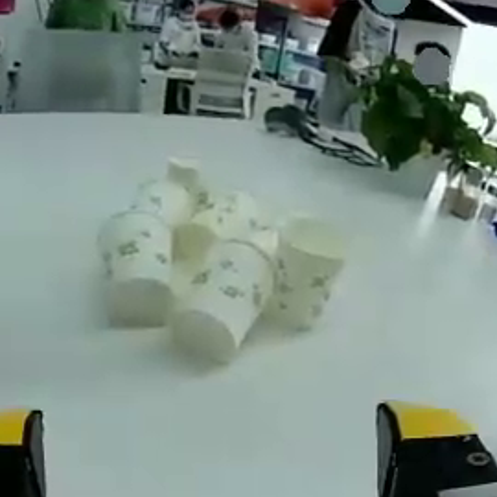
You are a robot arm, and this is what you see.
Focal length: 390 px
1. Drawing a vertical line through the potted plant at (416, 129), how many of the white paper cup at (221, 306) and the potted plant lie strictly to its right in the picture: one or none?
None
2. If the potted plant were knocked straight sideways toward the closer of the photo's left and right edges, which edge would it head for, left or right?
Right
3. Starting at the camera, which would the arm touch after the longer straight move, the white paper cup or the potted plant?
The potted plant
